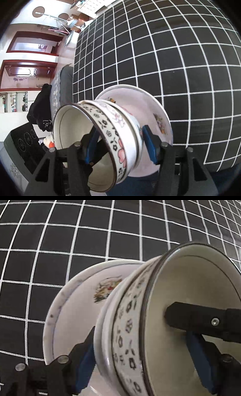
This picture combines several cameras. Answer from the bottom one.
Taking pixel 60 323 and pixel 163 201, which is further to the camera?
pixel 163 201

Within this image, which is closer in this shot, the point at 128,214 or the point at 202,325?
the point at 202,325

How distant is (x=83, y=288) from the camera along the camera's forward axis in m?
0.16

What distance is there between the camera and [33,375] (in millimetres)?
70

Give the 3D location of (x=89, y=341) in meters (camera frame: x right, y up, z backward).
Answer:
(-0.020, -0.028, -0.097)

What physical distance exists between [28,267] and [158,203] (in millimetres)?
253

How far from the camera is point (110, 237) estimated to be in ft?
0.72

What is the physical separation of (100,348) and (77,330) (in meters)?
0.08

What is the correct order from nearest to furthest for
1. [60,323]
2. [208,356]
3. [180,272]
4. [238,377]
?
[238,377] < [208,356] < [180,272] < [60,323]

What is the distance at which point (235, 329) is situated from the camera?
0.217ft

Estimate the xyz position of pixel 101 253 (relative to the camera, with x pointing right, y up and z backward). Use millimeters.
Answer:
(-28, 61, -211)

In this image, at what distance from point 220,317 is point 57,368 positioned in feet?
0.31

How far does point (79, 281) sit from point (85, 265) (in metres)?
0.05

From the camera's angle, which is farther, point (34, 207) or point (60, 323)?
point (34, 207)

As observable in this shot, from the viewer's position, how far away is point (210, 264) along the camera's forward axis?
0.11 metres

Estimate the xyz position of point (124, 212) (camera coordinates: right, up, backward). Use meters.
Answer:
(0.004, 0.140, -0.234)

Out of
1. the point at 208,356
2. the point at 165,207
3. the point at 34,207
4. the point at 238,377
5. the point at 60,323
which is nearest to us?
the point at 238,377

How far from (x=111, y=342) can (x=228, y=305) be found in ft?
0.38

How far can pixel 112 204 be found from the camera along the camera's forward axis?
233 millimetres

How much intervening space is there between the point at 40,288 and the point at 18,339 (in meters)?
0.07

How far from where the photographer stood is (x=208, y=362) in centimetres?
6.9

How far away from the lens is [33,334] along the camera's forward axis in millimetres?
170

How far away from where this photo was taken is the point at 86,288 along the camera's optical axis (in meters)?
0.16
